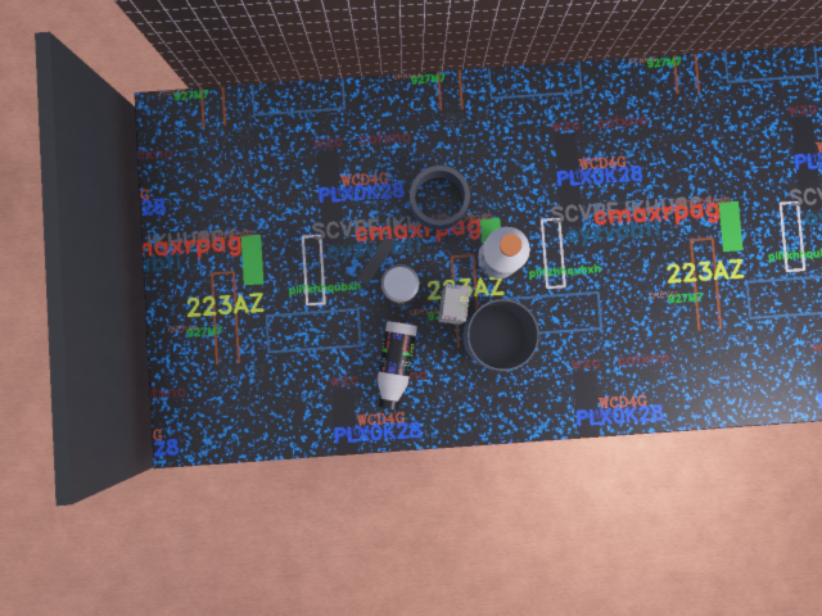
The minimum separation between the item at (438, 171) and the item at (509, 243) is 5.2 centimetres.
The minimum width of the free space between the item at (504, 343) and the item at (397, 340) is 7.2 centimetres.
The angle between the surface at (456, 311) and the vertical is 90°.
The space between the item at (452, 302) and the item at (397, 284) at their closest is 3.7 centimetres.
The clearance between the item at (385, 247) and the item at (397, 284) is 2.2 centimetres.
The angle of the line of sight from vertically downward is 3°.
